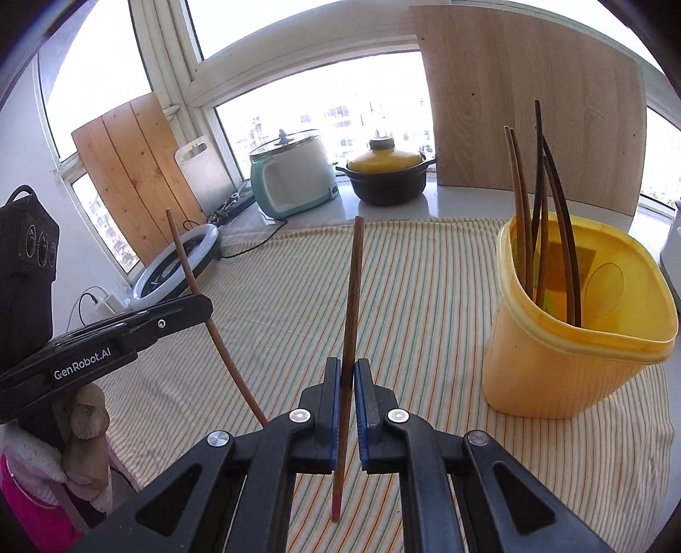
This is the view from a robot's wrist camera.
the point at [426, 314] observed depth: 28 cm
range to the point at [451, 241]: 36 cm
the point at [154, 389] camera depth: 28 cm
viewer distance to the point at [413, 169]: 41 cm
